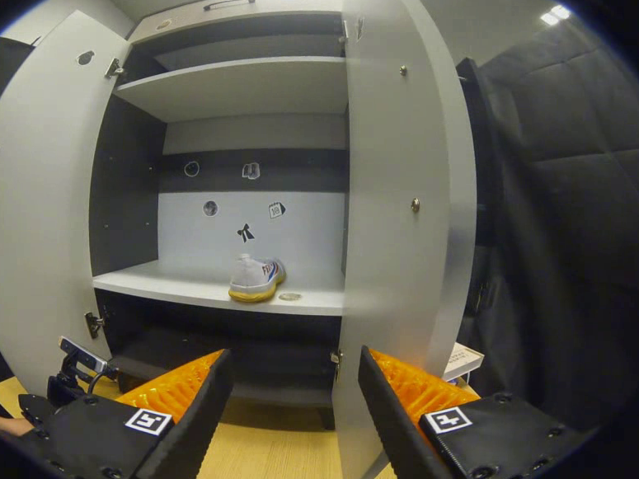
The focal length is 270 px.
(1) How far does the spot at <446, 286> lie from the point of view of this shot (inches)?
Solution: Around 4.3in.
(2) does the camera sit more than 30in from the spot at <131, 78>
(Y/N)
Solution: N.
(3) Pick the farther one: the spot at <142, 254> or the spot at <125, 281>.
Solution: The spot at <142, 254> lies farther out.
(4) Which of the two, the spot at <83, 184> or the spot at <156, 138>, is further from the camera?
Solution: The spot at <156, 138> is the more distant one.
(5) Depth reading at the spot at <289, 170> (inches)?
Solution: Looks like 25.0in.
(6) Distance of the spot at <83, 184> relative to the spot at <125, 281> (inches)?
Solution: 9.1in
